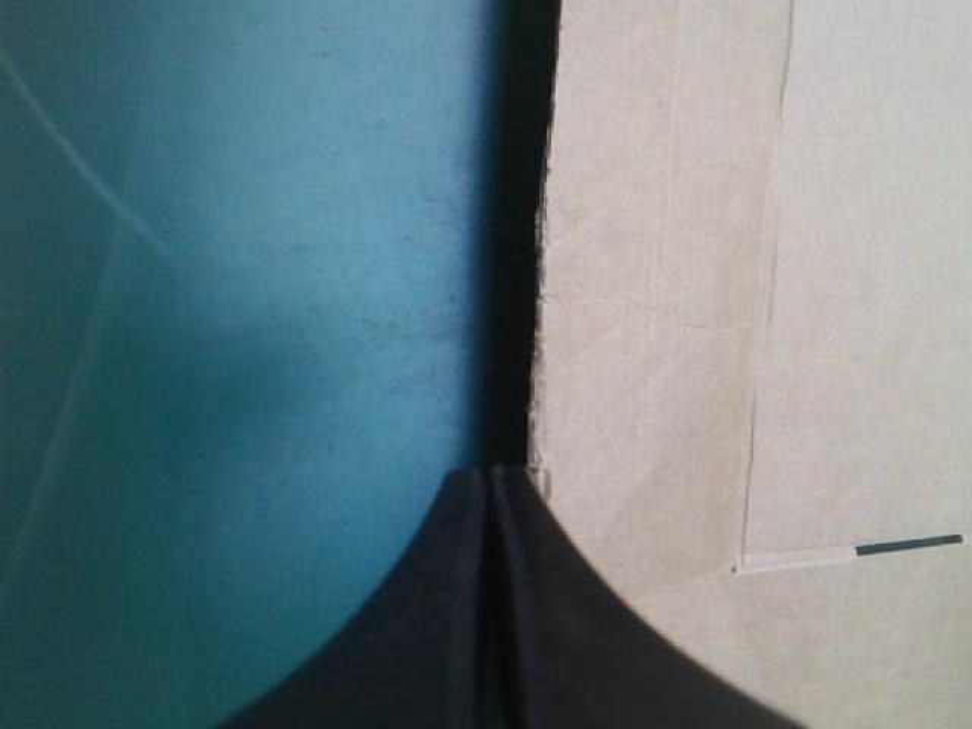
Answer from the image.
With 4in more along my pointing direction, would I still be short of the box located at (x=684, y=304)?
yes
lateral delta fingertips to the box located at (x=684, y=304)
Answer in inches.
right: 2.6in
